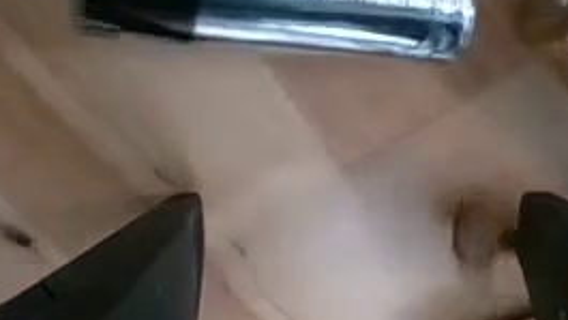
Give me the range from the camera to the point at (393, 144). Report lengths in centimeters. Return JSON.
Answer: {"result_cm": 11.0}
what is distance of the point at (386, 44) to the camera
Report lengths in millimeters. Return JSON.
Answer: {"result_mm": 87}
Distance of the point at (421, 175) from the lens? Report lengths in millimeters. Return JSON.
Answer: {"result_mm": 115}
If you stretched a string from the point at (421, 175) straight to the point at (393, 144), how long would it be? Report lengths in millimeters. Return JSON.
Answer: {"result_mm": 8}
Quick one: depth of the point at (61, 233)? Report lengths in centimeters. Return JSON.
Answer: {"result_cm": 10.9}
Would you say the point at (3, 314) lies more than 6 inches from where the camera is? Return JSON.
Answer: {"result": false}
